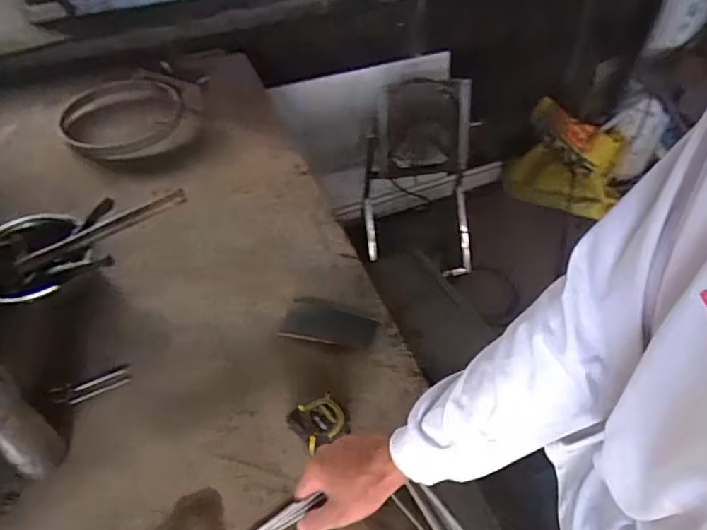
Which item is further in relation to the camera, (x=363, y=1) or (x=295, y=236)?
(x=363, y=1)

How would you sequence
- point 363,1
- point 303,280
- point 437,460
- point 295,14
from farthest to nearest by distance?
point 363,1 → point 295,14 → point 303,280 → point 437,460

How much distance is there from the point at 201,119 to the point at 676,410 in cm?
122.6

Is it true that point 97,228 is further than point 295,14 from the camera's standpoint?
No

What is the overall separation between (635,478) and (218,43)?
167.3 cm

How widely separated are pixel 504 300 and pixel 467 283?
13.5 cm

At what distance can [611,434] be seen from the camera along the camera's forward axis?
38.9 cm

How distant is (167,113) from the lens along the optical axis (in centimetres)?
132.6

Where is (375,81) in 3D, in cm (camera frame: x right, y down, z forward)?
(7.9, -64.2, 195.0)

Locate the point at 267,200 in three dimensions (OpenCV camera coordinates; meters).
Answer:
(-0.162, -0.123, 1.073)

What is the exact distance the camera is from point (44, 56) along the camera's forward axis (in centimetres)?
135.4

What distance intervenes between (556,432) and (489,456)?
0.212 feet

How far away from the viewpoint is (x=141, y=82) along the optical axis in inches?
52.31

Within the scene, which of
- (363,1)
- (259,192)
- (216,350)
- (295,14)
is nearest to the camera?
(216,350)

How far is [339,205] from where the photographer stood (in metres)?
2.11

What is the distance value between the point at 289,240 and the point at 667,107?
209.8 cm

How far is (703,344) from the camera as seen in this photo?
0.30m

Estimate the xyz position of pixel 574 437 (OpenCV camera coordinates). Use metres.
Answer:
(0.204, 0.159, 0.504)

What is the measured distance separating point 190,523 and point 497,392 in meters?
0.42

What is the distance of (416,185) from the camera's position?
84.35 inches

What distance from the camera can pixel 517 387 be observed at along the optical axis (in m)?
0.47

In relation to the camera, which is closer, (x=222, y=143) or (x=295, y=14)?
(x=222, y=143)

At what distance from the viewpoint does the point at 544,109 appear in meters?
2.58
